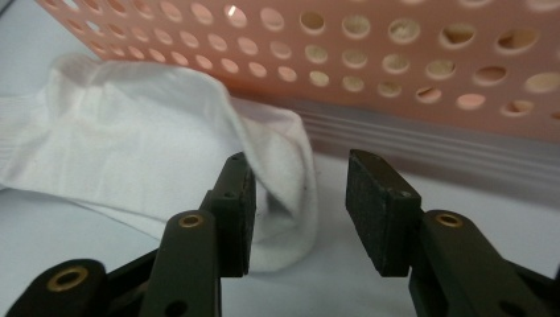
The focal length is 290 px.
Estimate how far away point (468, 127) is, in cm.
12.7
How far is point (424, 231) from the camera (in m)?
0.07
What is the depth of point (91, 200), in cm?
14.7
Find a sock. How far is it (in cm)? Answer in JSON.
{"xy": [152, 152], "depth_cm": 14.8}
